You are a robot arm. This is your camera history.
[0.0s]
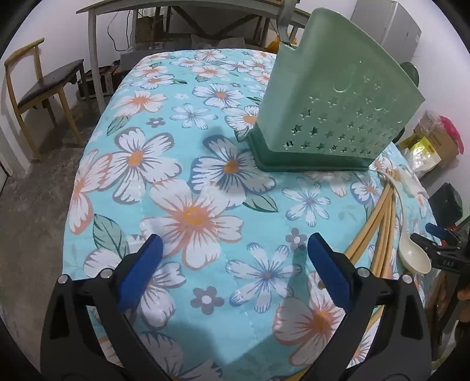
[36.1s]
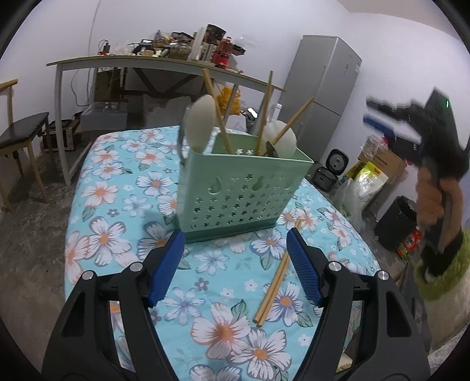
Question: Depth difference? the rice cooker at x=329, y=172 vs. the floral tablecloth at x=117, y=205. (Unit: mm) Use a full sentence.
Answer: Depth-wise, the rice cooker at x=329, y=172 exceeds the floral tablecloth at x=117, y=205 by 1479 mm.

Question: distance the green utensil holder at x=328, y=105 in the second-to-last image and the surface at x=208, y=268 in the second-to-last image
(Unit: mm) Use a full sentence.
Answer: The distance from the green utensil holder at x=328, y=105 in the second-to-last image to the surface at x=208, y=268 in the second-to-last image is 138 mm.

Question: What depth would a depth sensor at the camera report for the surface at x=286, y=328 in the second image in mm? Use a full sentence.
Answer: The camera is separated from the surface at x=286, y=328 in the second image by 163 mm.

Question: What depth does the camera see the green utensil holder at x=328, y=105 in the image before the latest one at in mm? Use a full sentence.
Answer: From where the picture was taken, the green utensil holder at x=328, y=105 in the image before the latest one is about 111 mm away.

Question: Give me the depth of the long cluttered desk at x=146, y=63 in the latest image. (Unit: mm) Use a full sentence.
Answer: Relative to the camera, the long cluttered desk at x=146, y=63 in the latest image sits at a depth of 546 mm.

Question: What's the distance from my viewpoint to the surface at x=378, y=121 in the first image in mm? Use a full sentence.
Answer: The estimated depth of the surface at x=378, y=121 in the first image from the camera is 129 mm.

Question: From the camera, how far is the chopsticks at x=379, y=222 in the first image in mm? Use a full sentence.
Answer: Seen from the camera, the chopsticks at x=379, y=222 in the first image lies at a depth of 141 mm.

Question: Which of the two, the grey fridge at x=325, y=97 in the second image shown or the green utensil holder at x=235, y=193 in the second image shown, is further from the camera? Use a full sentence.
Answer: Of the grey fridge at x=325, y=97 in the second image shown and the green utensil holder at x=235, y=193 in the second image shown, the more remote from the camera is the grey fridge.

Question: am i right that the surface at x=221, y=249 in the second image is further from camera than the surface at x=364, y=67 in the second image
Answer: nope

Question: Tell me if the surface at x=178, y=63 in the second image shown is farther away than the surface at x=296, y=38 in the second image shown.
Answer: nope

